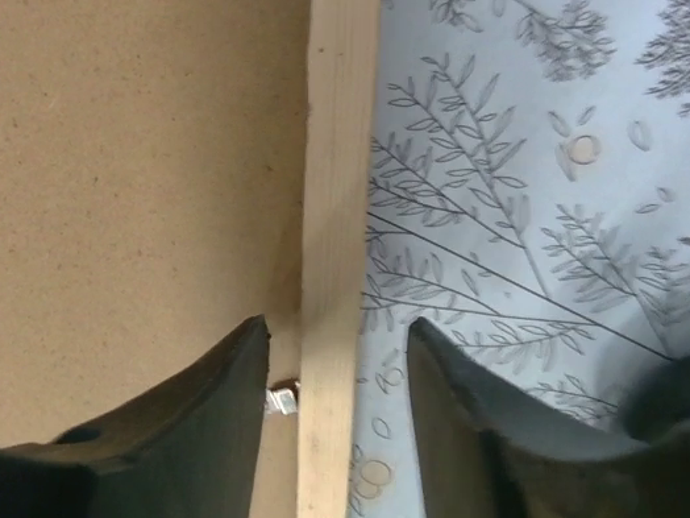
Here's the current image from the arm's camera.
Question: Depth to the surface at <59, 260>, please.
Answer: 155 mm

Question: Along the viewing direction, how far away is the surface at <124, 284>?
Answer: 157 mm

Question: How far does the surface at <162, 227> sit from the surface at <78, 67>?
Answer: 44 mm

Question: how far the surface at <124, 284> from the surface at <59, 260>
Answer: 18 mm

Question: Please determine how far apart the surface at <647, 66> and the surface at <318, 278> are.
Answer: 96 mm

